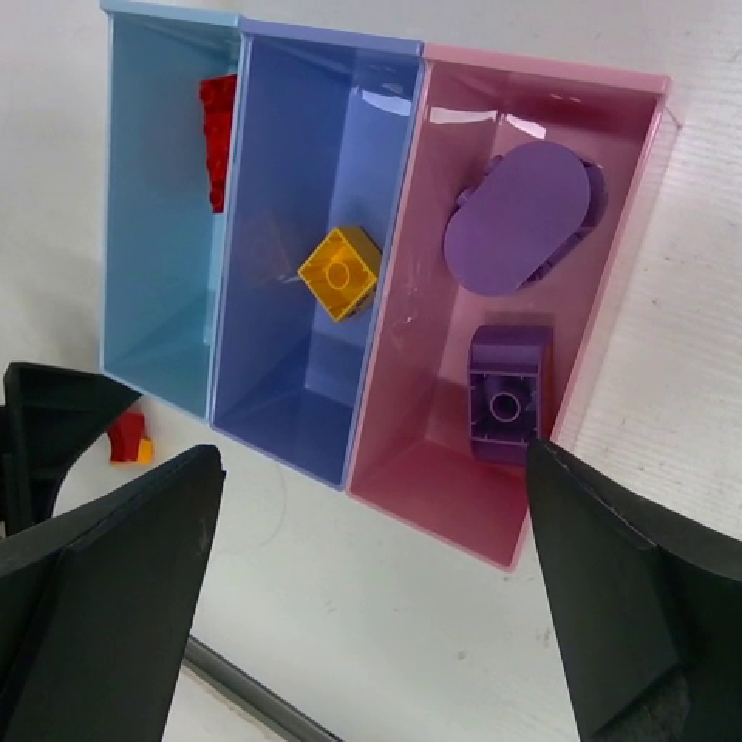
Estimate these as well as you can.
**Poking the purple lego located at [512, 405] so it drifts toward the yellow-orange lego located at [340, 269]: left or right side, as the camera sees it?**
right

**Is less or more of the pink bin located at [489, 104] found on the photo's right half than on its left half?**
more

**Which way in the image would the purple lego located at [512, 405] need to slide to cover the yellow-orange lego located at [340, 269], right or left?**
left

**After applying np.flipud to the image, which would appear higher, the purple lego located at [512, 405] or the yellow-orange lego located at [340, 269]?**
the purple lego

